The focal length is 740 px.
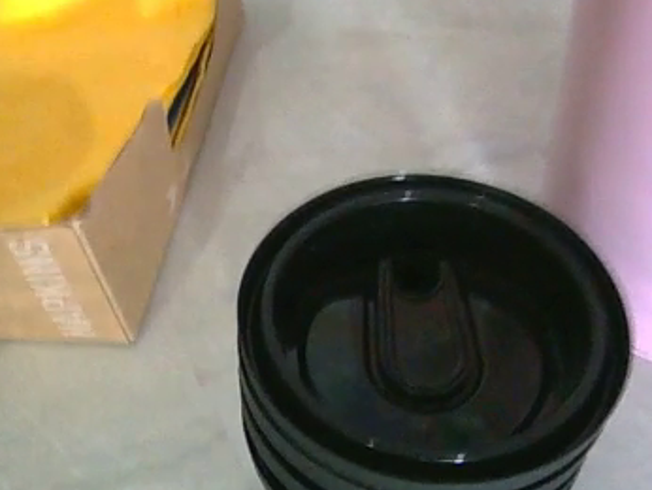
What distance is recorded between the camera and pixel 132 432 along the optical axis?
22.6 centimetres

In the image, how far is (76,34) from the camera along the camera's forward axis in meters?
0.315

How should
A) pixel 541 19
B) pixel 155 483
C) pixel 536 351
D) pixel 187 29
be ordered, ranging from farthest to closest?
pixel 541 19
pixel 187 29
pixel 155 483
pixel 536 351

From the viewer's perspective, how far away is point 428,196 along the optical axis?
19.9cm

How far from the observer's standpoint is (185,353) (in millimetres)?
244

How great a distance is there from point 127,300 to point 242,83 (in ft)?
0.460

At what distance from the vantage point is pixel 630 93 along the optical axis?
0.586ft

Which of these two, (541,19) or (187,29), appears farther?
(541,19)

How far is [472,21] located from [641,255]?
0.189 m

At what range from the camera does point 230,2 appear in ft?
1.132

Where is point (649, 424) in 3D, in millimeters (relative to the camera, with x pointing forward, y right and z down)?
(213, 92, 51)

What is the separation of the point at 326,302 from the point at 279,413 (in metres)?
0.047

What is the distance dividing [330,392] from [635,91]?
0.333 feet

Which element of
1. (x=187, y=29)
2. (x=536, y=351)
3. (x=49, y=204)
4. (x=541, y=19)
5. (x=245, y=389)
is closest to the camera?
(x=245, y=389)

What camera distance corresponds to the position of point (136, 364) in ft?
0.795

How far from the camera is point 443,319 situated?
0.639ft

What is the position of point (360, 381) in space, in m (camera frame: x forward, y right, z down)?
(0.183, 0.008, 0.034)

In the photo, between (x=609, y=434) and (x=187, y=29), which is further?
(x=187, y=29)

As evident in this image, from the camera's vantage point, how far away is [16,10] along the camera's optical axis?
12.85 inches

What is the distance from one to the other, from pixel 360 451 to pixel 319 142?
17.8 centimetres

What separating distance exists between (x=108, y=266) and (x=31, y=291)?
2.7 cm

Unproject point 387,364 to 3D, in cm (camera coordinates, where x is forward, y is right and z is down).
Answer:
(18.5, 1.5, 3.0)

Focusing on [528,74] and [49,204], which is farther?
[528,74]
